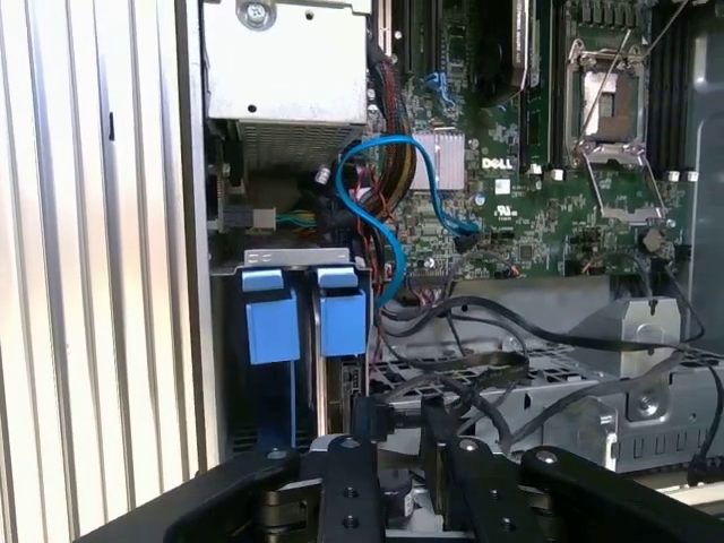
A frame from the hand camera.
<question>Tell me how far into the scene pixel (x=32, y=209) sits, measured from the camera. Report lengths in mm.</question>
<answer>It's roughly 292 mm from the lens.</answer>
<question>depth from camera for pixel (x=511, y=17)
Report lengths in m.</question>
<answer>That's 0.276 m.</answer>
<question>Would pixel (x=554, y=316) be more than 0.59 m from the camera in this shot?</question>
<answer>no</answer>
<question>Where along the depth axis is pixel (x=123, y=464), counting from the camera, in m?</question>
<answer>That's 0.319 m.</answer>
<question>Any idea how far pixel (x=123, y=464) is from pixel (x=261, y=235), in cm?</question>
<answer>Straight line: 20.8 cm.</answer>
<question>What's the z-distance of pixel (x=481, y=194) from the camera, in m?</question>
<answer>It's 0.347 m away.</answer>
